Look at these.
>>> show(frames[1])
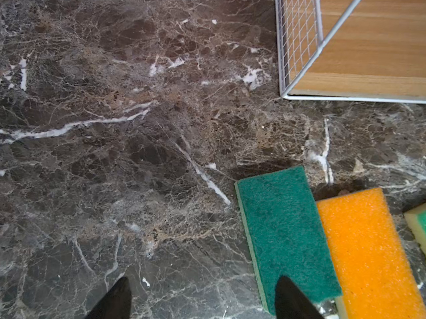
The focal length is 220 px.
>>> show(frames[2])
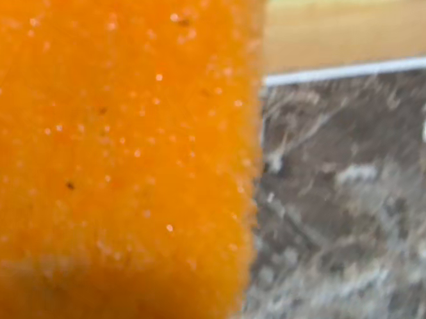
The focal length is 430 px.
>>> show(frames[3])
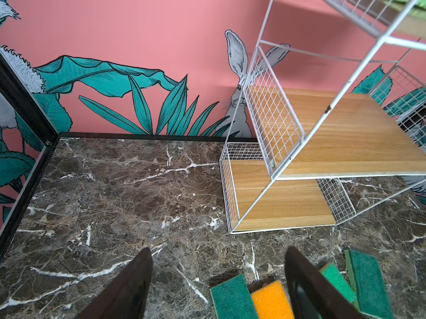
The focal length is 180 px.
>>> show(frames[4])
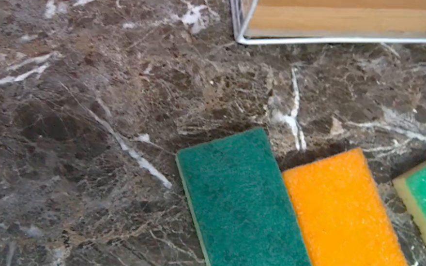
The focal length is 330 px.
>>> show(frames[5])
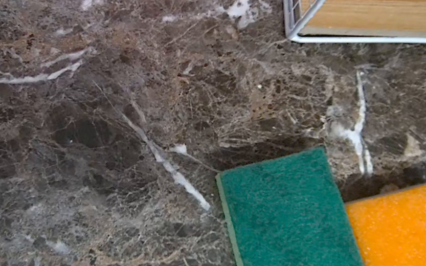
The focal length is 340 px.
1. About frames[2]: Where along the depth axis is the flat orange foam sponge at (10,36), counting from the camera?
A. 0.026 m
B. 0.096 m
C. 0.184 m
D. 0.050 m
D
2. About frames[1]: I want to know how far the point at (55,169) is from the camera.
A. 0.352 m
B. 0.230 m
B
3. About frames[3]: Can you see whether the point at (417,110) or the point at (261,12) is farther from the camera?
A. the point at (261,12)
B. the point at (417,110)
B
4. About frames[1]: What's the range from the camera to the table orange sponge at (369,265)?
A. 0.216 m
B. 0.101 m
A
